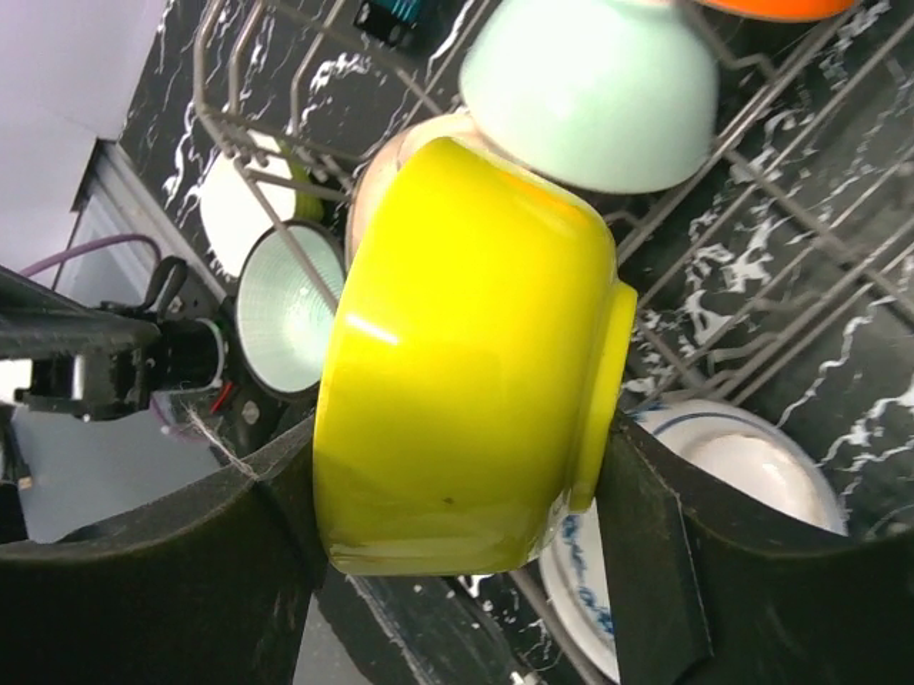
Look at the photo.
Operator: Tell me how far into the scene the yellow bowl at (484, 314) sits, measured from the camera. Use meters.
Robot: It's roughly 0.115 meters from the lens.
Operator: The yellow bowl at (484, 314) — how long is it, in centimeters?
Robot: Maybe 9.0 centimeters.
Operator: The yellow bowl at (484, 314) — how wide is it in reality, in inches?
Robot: Around 2.3 inches across.
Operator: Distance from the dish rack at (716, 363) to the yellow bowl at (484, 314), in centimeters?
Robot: Around 24.9 centimeters.
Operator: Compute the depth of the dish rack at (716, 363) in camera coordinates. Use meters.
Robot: Somewhere near 0.333 meters.
